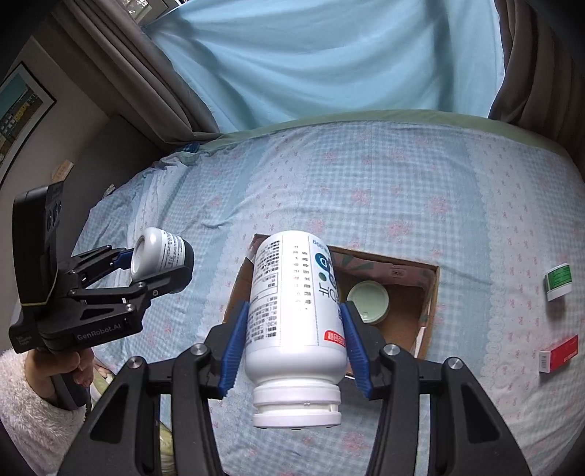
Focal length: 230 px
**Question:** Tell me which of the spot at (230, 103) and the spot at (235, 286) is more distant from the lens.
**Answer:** The spot at (230, 103)

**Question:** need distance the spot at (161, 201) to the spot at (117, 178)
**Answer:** 16.4 inches

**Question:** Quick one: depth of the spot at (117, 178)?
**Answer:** 32.0 inches

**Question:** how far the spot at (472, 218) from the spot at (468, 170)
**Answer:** 5.1 inches

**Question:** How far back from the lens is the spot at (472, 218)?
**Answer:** 13.0 inches

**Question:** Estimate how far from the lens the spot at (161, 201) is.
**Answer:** 28.3 inches

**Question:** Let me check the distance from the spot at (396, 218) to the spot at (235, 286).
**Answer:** 12.8 inches

